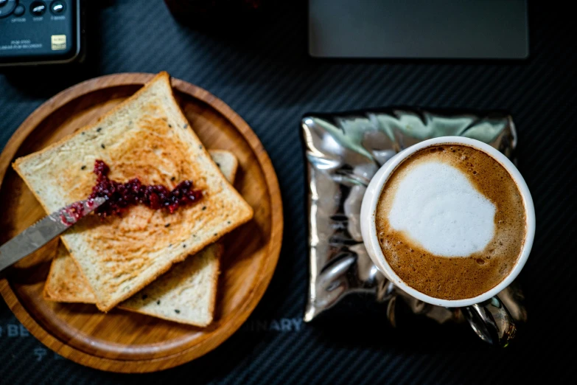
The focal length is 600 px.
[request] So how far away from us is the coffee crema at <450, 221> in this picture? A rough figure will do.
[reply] 12 in
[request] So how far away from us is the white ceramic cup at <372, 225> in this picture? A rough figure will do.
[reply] 12 in
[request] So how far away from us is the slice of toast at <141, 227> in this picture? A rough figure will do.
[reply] 15 in
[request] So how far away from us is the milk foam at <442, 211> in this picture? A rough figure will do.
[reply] 12 in
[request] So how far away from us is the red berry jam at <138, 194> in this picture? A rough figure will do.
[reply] 15 in
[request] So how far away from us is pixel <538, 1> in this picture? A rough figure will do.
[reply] 17 in
